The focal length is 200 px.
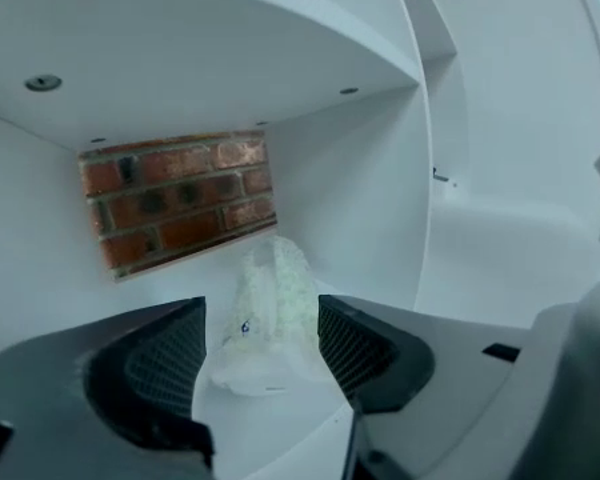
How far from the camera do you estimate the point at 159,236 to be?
0.960 feet

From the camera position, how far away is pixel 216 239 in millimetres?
372

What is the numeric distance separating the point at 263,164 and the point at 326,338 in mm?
381

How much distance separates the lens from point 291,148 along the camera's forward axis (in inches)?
10.69

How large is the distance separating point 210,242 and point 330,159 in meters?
0.27

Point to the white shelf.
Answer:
(164, 39)

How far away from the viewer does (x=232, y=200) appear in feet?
1.22

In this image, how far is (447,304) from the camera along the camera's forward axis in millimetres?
243

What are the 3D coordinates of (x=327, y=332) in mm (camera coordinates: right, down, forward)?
(13, 44, 94)

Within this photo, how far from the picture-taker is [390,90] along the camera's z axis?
142 millimetres

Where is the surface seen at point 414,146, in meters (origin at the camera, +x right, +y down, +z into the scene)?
(0.105, -0.080, 0.159)

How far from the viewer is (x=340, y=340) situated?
83 millimetres

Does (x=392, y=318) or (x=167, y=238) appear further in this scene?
(x=167, y=238)

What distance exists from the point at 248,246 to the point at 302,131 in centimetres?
20.5

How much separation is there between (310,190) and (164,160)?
24.4 cm

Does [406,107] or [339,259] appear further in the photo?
[339,259]

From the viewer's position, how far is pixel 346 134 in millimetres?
201

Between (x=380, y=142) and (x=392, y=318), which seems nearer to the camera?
(x=392, y=318)
